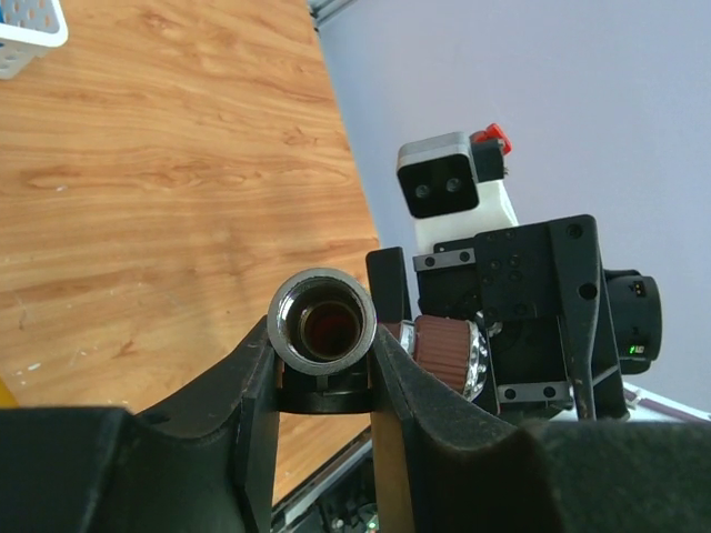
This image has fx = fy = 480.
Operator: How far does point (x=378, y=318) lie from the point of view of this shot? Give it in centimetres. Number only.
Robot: 26.2
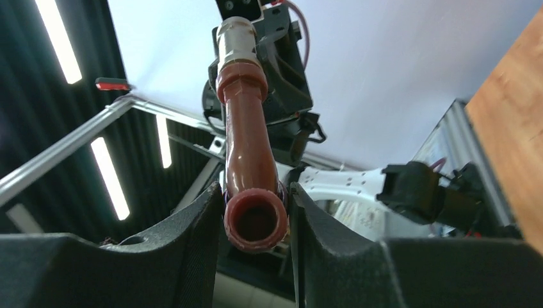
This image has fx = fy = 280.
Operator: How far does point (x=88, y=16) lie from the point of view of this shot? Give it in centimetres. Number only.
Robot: 202.1
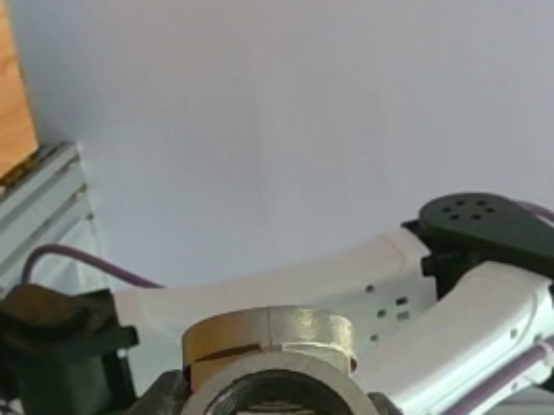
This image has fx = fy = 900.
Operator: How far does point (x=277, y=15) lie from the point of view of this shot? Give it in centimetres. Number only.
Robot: 76.8
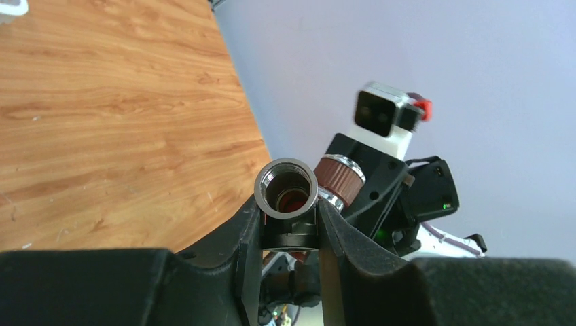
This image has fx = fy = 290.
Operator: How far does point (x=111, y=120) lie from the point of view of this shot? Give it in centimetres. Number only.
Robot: 43.7
